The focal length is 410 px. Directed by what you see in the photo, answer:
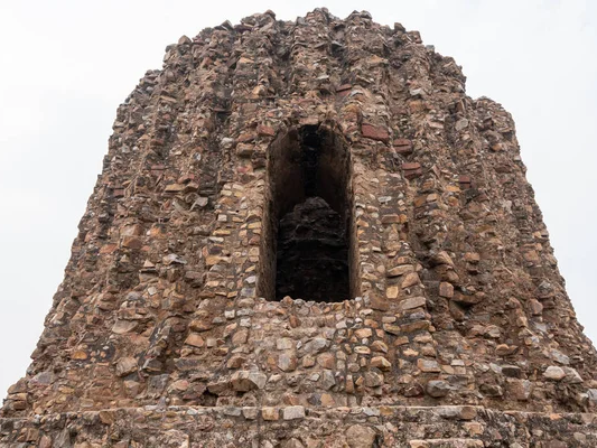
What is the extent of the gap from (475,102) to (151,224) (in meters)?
8.21

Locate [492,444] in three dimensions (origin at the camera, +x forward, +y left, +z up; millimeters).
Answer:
(4177, -1983, -2252)

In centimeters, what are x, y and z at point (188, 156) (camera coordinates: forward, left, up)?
(744, 195, 120)

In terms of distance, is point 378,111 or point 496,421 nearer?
point 496,421

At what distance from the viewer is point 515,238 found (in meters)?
7.87

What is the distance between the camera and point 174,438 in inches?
169

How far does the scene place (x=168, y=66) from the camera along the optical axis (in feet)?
30.7

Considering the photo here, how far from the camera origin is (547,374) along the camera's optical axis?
18.0 feet

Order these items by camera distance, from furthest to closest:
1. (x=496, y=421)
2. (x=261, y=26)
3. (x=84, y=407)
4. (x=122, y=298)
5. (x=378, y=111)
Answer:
(x=261, y=26) → (x=378, y=111) → (x=122, y=298) → (x=84, y=407) → (x=496, y=421)

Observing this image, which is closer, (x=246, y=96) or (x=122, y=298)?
(x=122, y=298)

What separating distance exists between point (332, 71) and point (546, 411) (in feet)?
22.1

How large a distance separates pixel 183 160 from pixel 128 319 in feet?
9.72

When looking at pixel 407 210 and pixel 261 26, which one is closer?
pixel 407 210

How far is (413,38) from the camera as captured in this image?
928 cm

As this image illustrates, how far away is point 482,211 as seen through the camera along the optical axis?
23.4 ft

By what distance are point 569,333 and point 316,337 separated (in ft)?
15.2

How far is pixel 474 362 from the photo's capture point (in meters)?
5.31

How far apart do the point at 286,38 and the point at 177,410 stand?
25.1ft

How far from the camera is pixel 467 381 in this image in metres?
4.97

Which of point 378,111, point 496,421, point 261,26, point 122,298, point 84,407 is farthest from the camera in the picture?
point 261,26

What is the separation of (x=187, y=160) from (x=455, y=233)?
15.6ft

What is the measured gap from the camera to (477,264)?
6.53 meters

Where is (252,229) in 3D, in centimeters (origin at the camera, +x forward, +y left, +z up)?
(628, 69, -8)
